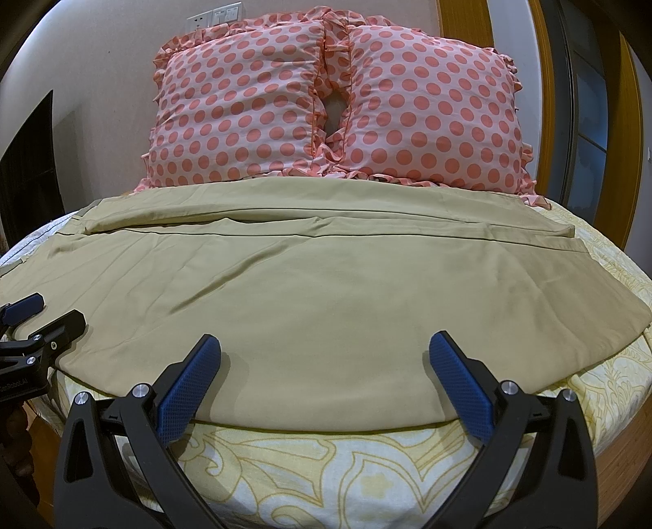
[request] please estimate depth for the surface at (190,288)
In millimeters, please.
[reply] 158 millimeters
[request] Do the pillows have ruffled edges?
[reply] Yes, they do.
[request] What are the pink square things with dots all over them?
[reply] They are polka-dot pillows.
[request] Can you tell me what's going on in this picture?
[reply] A robot gripper with blue pads is positioned over a bed where a khaki piece of fabric is spread out in front of two pink polka-dot pillows.
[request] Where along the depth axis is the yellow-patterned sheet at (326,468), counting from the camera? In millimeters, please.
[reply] 68 millimeters
